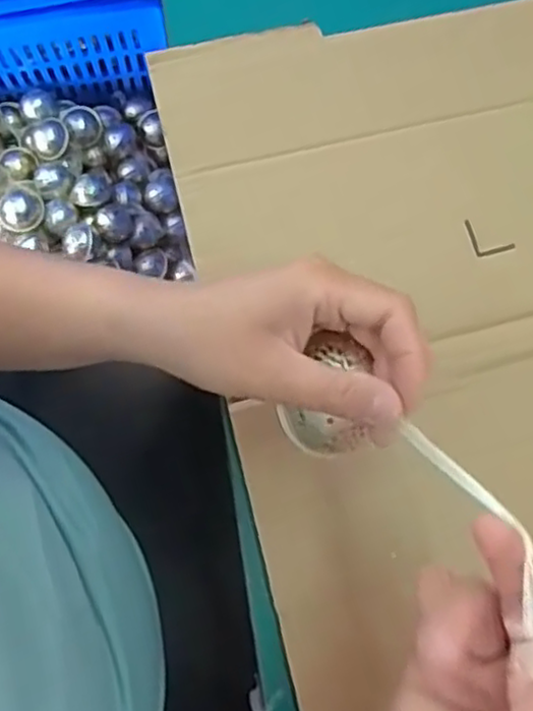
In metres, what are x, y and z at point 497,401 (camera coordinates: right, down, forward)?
(0.140, 0.021, 0.428)

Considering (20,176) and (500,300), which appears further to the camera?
(20,176)

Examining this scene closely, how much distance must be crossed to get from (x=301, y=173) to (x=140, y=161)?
27.22 inches

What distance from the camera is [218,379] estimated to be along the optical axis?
30.0cm

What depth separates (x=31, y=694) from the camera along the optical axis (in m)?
0.336

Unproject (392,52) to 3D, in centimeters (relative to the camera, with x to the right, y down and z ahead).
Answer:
(9.2, -22.4, 46.3)

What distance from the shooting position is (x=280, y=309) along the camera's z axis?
286 millimetres

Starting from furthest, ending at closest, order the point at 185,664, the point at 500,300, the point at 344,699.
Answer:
the point at 185,664 > the point at 500,300 > the point at 344,699

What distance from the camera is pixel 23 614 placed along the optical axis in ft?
1.153

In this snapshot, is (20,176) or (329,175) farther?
(20,176)

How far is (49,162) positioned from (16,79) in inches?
5.89

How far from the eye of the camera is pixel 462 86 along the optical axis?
0.463m

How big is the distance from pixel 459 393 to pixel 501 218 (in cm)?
12.2

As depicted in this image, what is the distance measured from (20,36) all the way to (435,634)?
0.931 meters

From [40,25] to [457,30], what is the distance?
0.652 meters

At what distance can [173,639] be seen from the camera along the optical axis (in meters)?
0.611

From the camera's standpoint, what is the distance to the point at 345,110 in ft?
1.481

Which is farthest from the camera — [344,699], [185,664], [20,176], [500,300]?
[20,176]

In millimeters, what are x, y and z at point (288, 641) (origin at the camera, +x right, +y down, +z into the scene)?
(11, 138, 390)

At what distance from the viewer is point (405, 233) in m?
0.447

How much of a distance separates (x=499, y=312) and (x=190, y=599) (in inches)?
13.84

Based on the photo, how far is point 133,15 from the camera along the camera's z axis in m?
0.901
